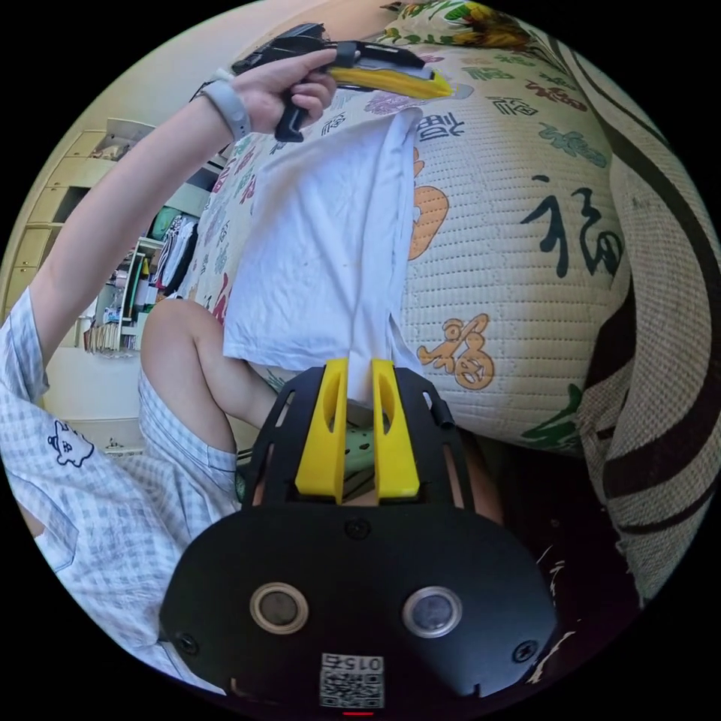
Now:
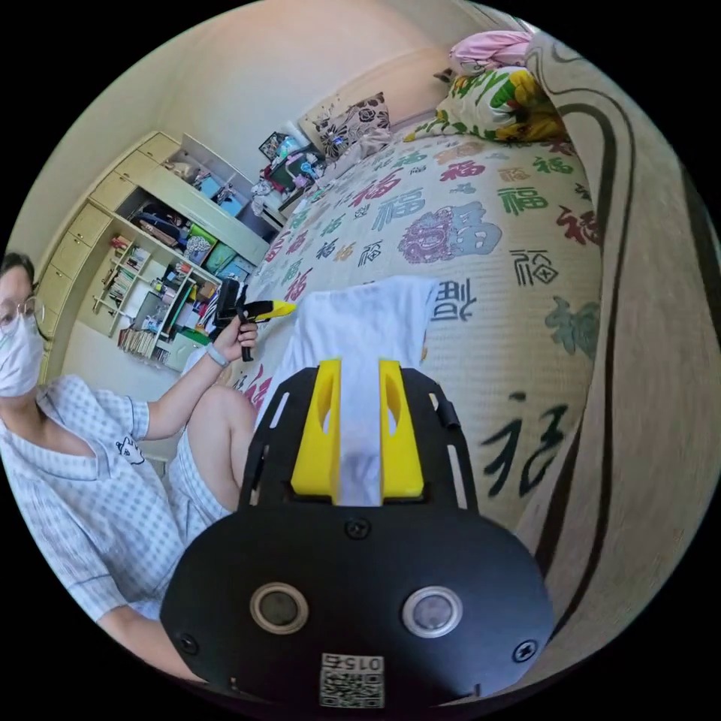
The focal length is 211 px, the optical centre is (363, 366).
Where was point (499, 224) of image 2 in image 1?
[469, 84]
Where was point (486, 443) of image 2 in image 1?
[529, 220]
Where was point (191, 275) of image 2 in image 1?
[138, 249]
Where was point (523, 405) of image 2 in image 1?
[549, 185]
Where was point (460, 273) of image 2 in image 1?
[439, 110]
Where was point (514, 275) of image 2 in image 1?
[495, 109]
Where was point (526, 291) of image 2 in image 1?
[512, 117]
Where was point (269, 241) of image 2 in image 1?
[214, 191]
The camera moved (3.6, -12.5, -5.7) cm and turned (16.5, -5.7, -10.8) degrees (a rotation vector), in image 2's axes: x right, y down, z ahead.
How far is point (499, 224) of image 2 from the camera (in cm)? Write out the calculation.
In image 1: (469, 84)
Lens distortion: too large to triangulate
Estimated depth ≈ 24.8 cm
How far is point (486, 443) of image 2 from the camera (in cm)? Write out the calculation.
In image 1: (529, 220)
Lens distortion: too large to triangulate
Estimated depth ≈ 17.3 cm
